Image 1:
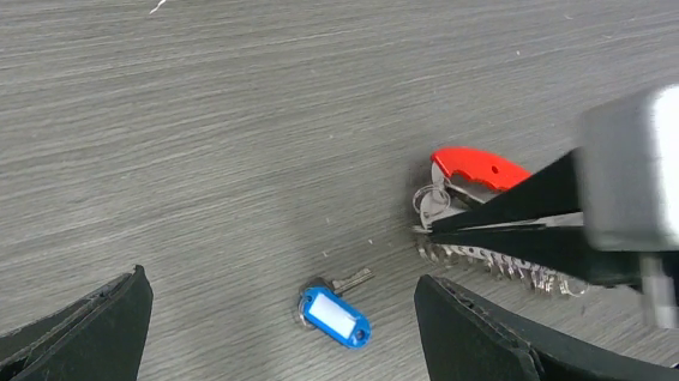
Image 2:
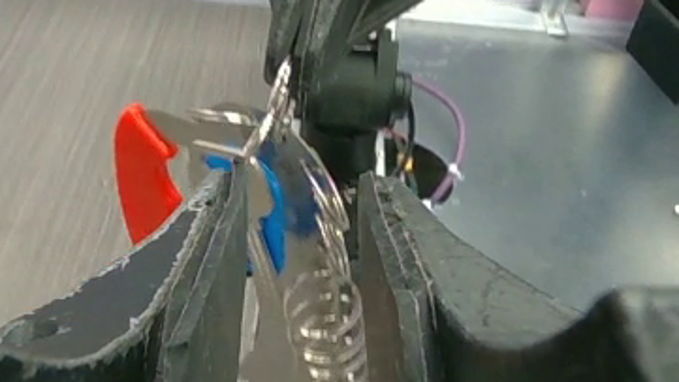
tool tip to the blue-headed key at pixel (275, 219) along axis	0.014 metres
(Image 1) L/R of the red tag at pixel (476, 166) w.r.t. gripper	right
